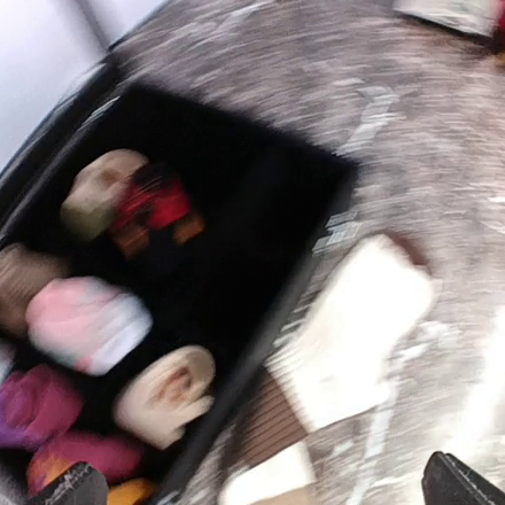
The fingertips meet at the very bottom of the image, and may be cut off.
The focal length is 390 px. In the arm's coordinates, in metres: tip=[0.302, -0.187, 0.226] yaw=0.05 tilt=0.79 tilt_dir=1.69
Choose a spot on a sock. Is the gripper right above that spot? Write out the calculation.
Sock: pixel (35, 406)
Where the gripper would land: (284, 445)
Offset right in the picture ≈ -0.166 m
Offset up in the picture ≈ 0.019 m
Picture right, in the arm's axes = (cos(yaw), sin(yaw)) = (cos(0.05), sin(0.05)) = (0.999, 0.050)
Picture up, in the arm's axes = (-sin(yaw), cos(yaw)) = (-0.050, 0.999)
Move = offset right × picture right + offset up × picture up = -0.166 × (0.999, 0.050) + 0.019 × (-0.050, 0.999) = (-0.167, 0.011) m
Goal = tip + move = (0.302, -0.187) + (-0.167, 0.011) = (0.135, -0.176) m
Length of the move = √((-0.167)² + 0.011²) = 0.167 m
Lined up (within 0.02 m)? 0.167 ≥ 0.02, so no
